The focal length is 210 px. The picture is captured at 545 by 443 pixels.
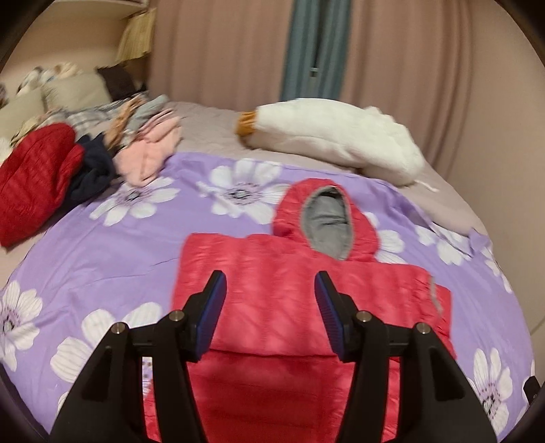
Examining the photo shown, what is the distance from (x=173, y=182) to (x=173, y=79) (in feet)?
3.528

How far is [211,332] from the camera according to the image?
8.0cm

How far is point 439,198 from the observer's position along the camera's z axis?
503 millimetres

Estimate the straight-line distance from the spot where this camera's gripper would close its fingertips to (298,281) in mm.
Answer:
109

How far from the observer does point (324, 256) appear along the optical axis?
0.884 ft

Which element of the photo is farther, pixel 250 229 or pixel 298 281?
pixel 250 229

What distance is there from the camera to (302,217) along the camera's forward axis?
39.6 centimetres

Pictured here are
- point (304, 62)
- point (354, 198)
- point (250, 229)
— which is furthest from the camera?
point (304, 62)

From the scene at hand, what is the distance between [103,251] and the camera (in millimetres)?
289

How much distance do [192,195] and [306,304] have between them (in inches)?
15.04

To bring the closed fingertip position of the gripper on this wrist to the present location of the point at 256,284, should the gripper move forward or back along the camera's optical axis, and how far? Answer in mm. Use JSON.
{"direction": "forward", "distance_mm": 92}

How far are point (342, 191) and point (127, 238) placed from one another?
0.455 meters

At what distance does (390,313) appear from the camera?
0.195 metres

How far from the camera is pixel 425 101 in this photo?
0.860 metres

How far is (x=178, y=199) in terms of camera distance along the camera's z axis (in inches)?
17.86

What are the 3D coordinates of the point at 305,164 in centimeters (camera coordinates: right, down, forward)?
(8.2, -15.1, 52.5)

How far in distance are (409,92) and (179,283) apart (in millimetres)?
1398

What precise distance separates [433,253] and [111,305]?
630 millimetres

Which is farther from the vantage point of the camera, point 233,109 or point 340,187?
point 233,109

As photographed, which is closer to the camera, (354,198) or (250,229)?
(250,229)

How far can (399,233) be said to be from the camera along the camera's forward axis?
1.413 ft

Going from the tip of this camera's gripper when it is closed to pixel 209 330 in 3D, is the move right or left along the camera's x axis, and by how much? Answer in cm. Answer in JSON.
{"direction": "left", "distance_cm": 2.8}

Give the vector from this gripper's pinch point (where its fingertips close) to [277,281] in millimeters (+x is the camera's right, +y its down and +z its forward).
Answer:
(4, 33, 98)

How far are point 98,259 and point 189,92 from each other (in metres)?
1.260

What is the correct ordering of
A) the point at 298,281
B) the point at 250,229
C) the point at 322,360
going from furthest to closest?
the point at 250,229
the point at 298,281
the point at 322,360

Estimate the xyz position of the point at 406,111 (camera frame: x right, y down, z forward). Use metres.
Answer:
(0.794, -0.660, 0.934)

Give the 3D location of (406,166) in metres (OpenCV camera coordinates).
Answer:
(0.357, -0.149, 0.465)
